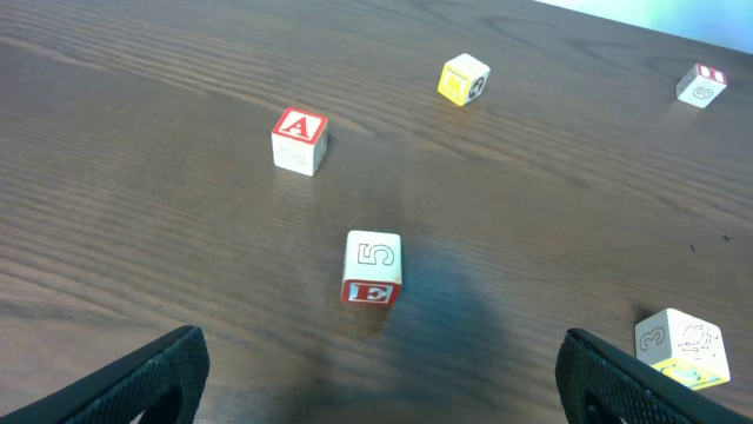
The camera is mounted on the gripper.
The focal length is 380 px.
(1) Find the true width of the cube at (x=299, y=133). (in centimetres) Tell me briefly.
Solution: About 3.6cm.
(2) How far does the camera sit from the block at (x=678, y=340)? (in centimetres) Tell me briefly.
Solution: The depth is 20.4cm.
